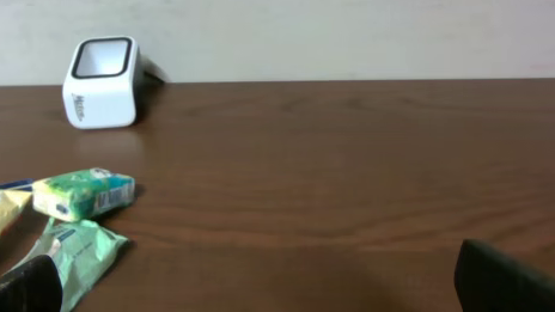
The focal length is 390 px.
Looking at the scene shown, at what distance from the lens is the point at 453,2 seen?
528 mm

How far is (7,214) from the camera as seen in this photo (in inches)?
11.81

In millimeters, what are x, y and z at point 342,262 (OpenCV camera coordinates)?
(50, 83, 310)

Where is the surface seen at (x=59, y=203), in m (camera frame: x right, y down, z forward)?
(-0.177, 0.039, 0.303)

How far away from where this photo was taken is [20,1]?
527mm

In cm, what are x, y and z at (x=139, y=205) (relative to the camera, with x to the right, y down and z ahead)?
(-13.2, 4.7, 36.4)

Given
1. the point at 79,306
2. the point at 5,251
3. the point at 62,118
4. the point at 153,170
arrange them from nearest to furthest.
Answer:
the point at 79,306 < the point at 5,251 < the point at 153,170 < the point at 62,118

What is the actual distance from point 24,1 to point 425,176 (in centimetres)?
58.4

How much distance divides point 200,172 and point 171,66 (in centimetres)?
24.8

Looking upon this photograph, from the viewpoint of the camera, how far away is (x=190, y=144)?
0.454 meters

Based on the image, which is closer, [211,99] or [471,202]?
[471,202]

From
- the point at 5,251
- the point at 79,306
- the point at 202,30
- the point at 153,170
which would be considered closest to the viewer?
the point at 79,306

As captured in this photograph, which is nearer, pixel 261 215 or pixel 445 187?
pixel 261 215

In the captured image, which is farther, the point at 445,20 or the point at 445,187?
the point at 445,20

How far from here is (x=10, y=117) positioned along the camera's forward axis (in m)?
0.512

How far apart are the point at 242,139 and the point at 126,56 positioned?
0.188 metres

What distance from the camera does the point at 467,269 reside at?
0.293 ft

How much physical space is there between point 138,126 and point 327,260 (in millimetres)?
307

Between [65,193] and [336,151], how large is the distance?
277 millimetres

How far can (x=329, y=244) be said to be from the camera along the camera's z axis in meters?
0.326

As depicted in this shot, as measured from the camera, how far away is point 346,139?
1.513 feet

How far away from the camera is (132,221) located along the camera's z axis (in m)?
0.346

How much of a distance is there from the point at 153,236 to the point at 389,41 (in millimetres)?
420
